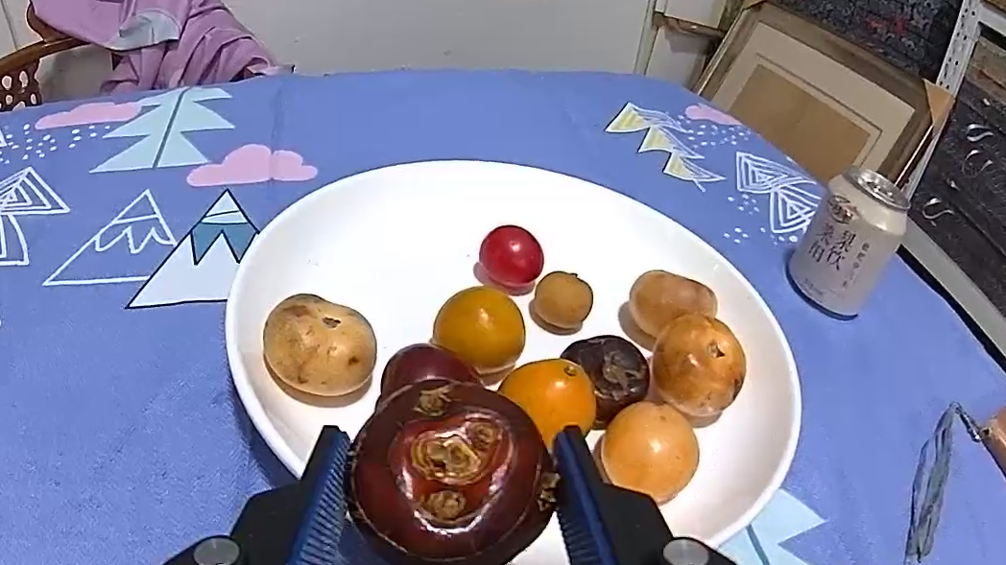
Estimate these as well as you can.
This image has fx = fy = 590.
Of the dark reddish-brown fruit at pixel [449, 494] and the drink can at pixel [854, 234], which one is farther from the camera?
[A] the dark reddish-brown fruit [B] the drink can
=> [B] the drink can
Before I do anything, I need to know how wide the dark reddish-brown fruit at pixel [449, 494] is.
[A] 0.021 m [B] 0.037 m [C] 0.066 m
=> [B] 0.037 m
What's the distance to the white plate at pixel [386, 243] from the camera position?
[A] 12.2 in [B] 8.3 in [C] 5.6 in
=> [A] 12.2 in
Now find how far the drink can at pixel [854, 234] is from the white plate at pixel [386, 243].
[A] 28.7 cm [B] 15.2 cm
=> [A] 28.7 cm
